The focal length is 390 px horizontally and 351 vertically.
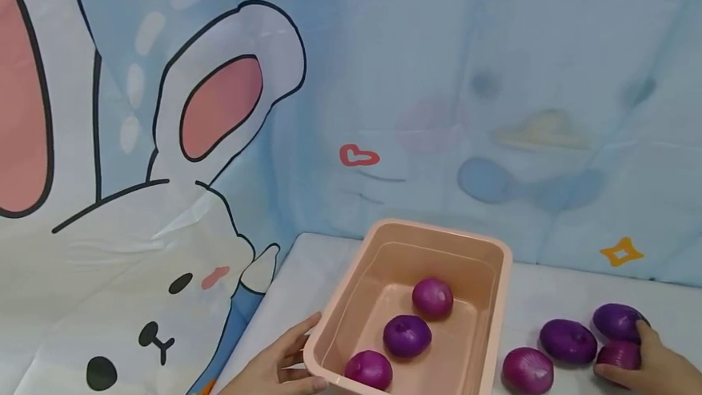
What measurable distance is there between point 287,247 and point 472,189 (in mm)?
413

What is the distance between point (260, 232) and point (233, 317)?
0.174 m

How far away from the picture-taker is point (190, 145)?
0.512m

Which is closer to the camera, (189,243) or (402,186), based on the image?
(189,243)

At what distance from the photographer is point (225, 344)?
65.7cm

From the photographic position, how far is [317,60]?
22.88 inches

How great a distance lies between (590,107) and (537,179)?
150 millimetres

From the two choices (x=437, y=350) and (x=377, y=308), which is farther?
(x=377, y=308)

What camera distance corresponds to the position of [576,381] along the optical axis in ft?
1.988

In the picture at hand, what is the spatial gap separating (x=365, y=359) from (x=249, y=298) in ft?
0.877

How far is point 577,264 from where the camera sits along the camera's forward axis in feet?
2.510

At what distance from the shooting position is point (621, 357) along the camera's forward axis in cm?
57.2

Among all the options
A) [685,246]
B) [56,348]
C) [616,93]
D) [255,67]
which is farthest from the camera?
[685,246]

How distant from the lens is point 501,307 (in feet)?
1.763

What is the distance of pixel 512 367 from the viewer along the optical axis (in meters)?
0.590

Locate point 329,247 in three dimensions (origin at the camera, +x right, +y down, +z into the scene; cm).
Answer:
(-5.0, 12.8, 89.3)

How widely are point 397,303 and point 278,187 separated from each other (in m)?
0.338

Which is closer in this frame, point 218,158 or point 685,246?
point 218,158

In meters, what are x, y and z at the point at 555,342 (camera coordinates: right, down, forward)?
(0.324, 0.255, 0.618)

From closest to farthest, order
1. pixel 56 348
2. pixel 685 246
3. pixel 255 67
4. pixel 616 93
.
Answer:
pixel 56 348 → pixel 616 93 → pixel 255 67 → pixel 685 246

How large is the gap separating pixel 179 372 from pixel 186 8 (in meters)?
0.520

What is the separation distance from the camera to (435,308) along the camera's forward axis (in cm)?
68.4

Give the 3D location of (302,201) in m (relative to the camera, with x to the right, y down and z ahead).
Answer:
(-0.103, 0.009, 0.824)
